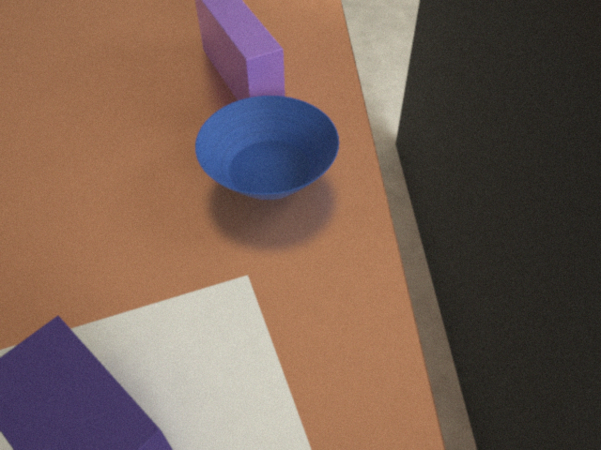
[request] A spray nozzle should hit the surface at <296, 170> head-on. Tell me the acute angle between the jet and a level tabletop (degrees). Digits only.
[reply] 90
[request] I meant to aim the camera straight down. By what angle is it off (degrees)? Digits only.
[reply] 39
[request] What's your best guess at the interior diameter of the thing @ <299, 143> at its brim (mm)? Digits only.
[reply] 142
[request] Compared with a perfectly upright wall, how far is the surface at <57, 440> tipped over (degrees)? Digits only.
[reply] 90
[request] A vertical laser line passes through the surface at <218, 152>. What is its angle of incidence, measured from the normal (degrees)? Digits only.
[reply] 53
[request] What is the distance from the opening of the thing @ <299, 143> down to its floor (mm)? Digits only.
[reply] 40
